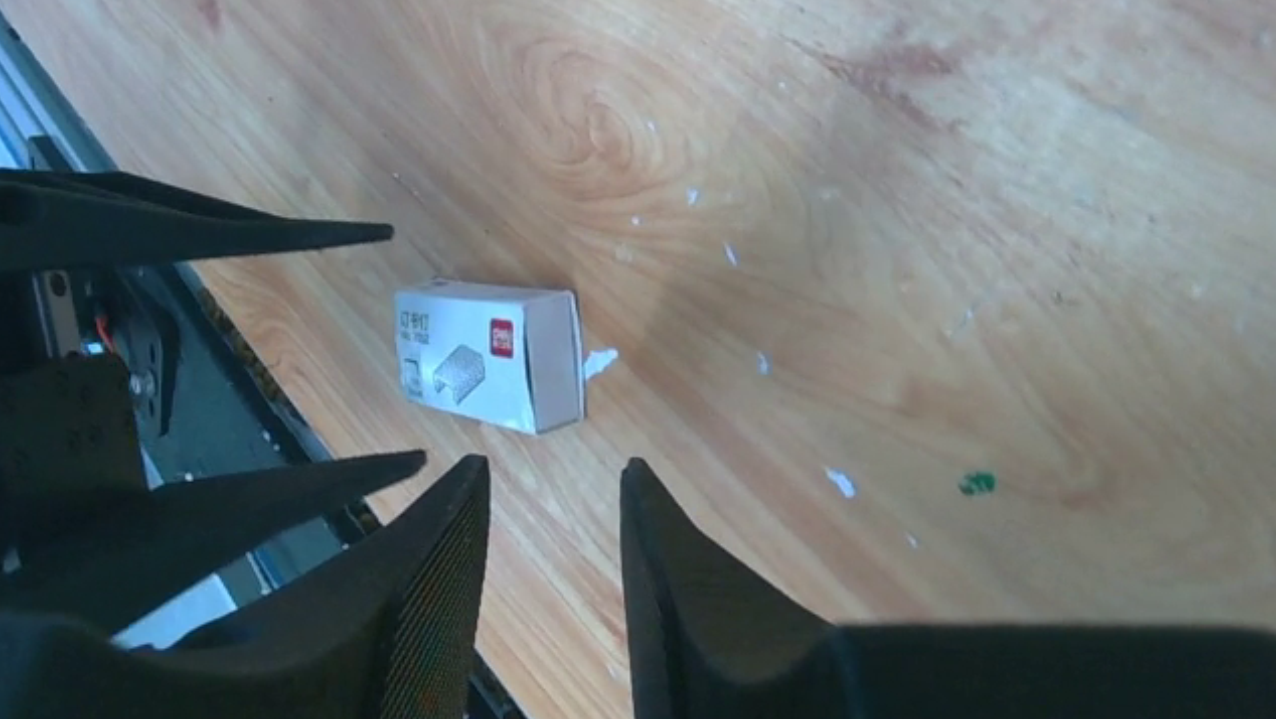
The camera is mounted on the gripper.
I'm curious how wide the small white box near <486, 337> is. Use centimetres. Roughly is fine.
About 3 centimetres across.
